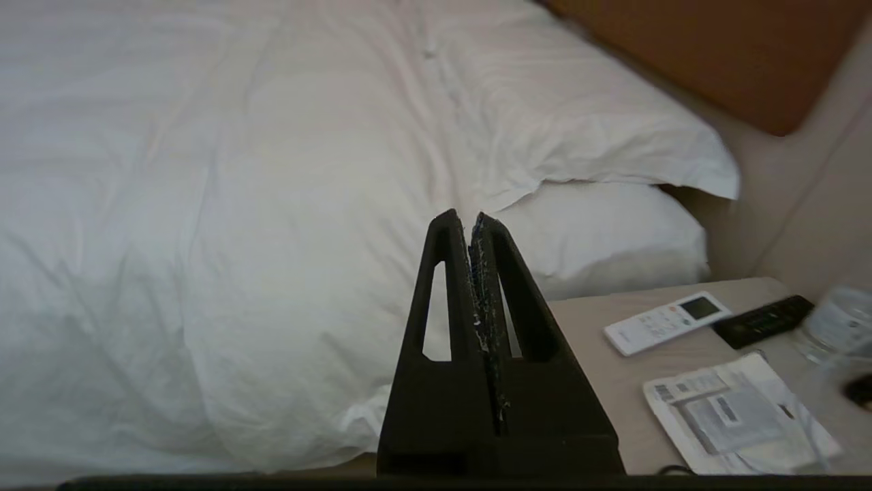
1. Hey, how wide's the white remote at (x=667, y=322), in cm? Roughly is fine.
Around 5 centimetres.
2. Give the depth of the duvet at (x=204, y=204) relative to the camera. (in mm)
Around 612 millimetres.
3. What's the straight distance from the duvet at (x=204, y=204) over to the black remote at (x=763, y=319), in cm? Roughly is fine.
Around 81 centimetres.
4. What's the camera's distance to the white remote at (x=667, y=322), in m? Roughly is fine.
Around 0.62 metres.
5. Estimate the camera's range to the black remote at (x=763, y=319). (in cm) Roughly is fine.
Around 63 centimetres.
